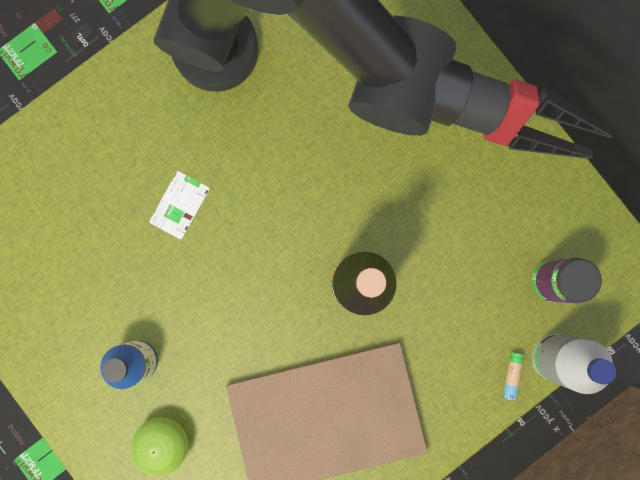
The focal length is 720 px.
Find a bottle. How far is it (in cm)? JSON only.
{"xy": [128, 364], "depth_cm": 93.7}
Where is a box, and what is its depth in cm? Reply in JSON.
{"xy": [327, 417], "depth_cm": 101.5}
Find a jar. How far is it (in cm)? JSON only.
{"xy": [567, 280], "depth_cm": 92.9}
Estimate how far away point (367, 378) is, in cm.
101.9
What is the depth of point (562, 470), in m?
1.554
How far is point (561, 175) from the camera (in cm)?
105.8
